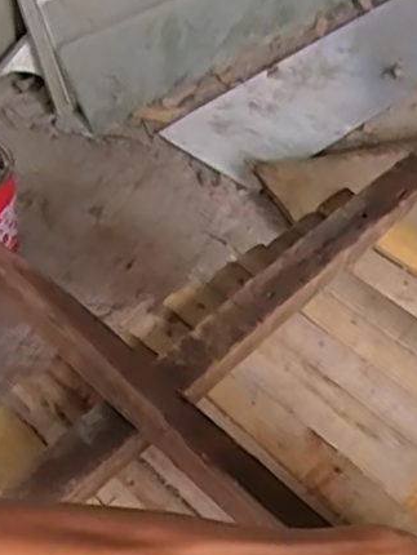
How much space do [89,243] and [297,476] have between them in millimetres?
760

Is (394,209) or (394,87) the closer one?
(394,209)

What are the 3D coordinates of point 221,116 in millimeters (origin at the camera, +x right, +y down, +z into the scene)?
(22, -283, 1405)

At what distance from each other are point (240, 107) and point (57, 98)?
13.17 inches

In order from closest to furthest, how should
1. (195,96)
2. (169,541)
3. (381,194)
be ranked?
(169,541) < (381,194) < (195,96)

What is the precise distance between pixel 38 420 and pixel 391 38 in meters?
1.456

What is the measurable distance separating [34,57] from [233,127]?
0.357m

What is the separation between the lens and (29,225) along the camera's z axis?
113.9 cm

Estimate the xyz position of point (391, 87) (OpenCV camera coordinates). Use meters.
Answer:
(0.355, -0.366, 1.555)

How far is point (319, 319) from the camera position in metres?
0.530

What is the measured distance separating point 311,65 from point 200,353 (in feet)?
4.030

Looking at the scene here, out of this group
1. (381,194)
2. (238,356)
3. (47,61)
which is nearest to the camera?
(238,356)

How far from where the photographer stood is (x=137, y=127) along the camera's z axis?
1379 mm

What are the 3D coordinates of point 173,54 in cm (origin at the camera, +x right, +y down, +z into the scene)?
(-6.4, -39.8, 143.1)

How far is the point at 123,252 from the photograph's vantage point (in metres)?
1.147

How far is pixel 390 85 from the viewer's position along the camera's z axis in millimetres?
1556

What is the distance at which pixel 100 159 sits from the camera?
4.299 feet

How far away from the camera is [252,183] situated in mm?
1266

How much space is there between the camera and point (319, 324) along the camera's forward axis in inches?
20.77

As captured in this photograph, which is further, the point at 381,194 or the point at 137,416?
the point at 381,194

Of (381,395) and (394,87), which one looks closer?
(381,395)

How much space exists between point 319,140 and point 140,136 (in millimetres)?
318

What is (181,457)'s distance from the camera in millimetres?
383
